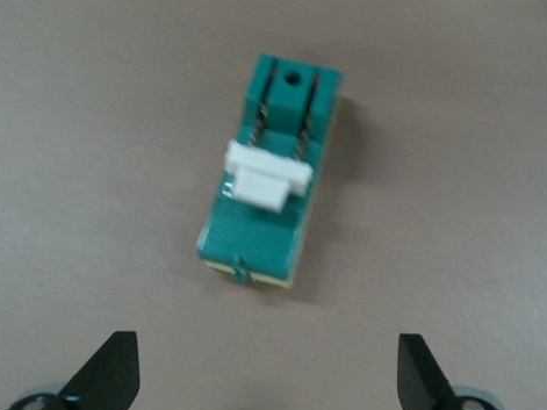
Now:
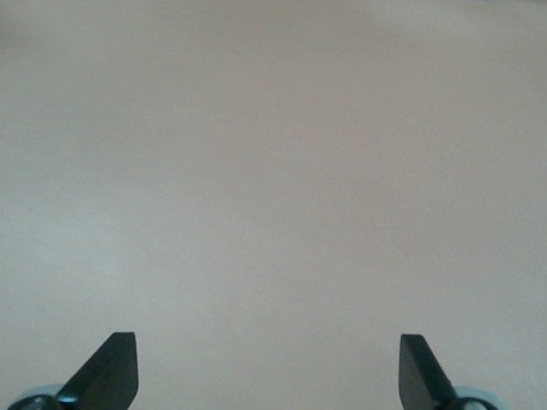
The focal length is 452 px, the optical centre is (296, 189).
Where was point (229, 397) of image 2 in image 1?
[121, 58]
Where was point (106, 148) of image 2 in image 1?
out of view
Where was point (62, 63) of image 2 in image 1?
out of view
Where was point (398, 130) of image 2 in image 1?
out of view
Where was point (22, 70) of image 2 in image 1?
out of view
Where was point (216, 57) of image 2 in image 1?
out of view
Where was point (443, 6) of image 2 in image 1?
out of view
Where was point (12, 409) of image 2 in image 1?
on the gripper
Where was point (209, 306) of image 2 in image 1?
out of view
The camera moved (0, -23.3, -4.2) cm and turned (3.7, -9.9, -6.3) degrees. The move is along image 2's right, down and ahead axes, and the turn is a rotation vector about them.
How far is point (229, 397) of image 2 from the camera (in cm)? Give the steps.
In image 1: (121, 58)
Lens distortion: small
Corrected for the turn = (121, 58) rotated by (-3.7, 9.9, 6.3) degrees = (221, 81)
Parallax in y = 81 − 397 = -316 px
Pixels from centre = 81 − 189 = -108 px
Depth = (focal length × move down − pixels from centre × move ahead) ÷ parallax = (452 × (-23.3) − (-108) × (-4.2)) ÷ (-316) = (-10531.6 − 453.6) ÷ (-316) = -10985.2 ÷ (-316) = 34.8 cm
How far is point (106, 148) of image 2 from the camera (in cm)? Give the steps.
In image 1: out of view, so can't triangulate
Depth ≈ 46.7 cm
